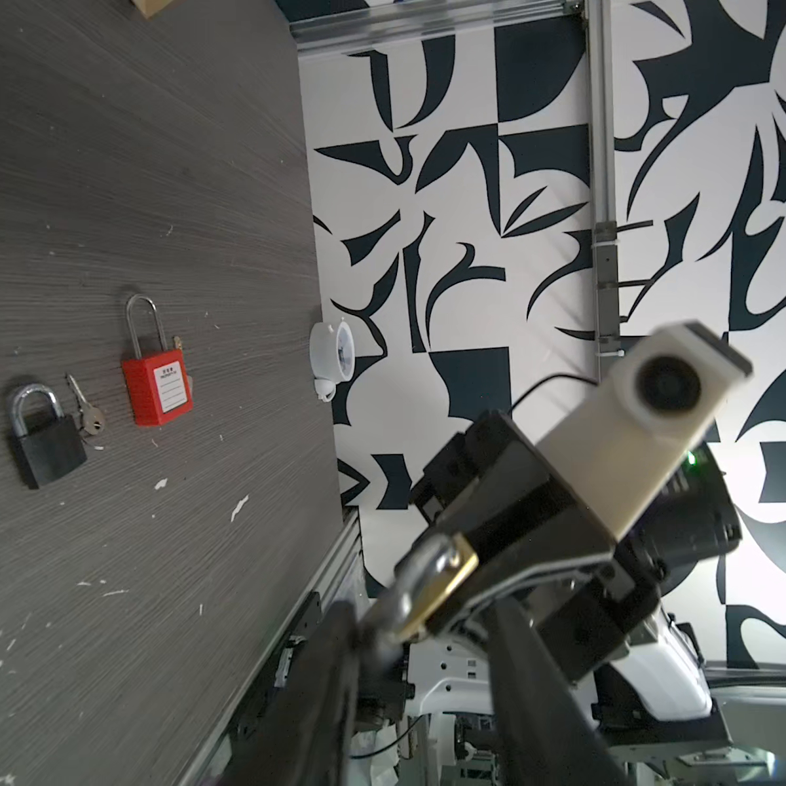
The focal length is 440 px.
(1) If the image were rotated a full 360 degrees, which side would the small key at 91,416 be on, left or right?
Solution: Left.
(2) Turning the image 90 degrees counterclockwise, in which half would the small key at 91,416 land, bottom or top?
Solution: Bottom.
